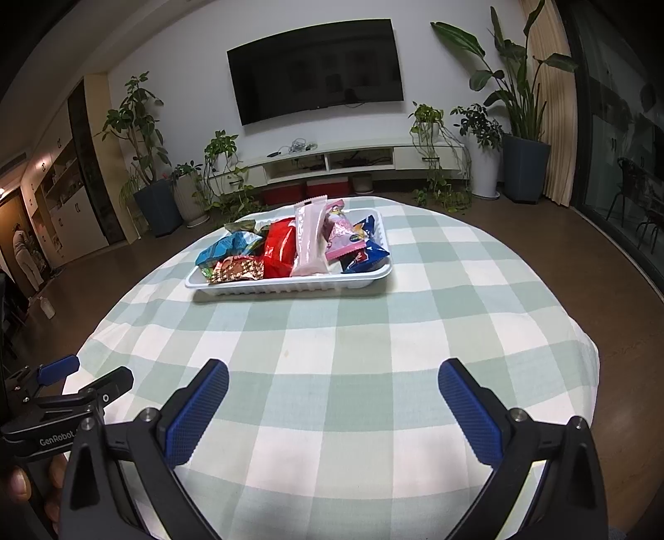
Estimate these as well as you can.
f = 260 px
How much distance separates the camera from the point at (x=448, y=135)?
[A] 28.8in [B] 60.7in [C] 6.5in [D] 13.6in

B

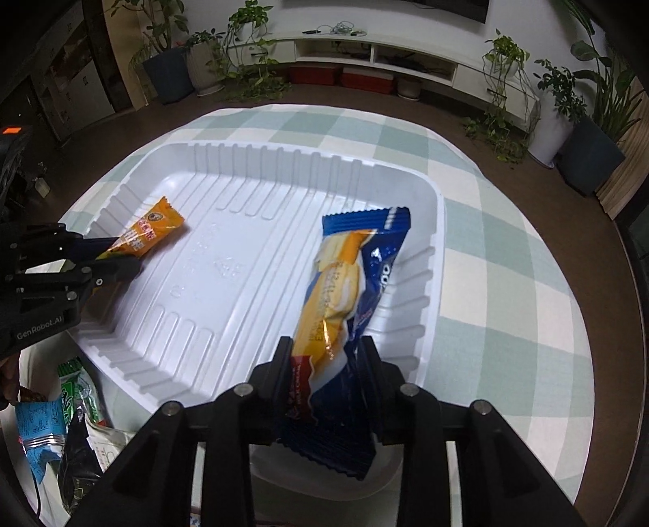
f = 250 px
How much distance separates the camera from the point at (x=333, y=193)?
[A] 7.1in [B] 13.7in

A

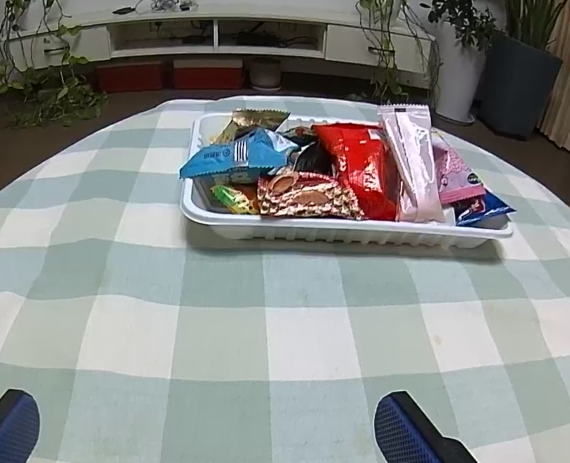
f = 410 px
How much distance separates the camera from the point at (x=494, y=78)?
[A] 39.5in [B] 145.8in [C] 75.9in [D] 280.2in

C

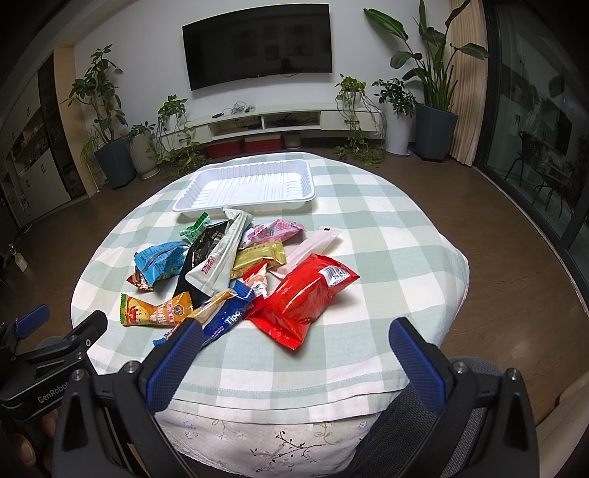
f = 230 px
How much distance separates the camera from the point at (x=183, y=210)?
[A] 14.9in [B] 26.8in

A

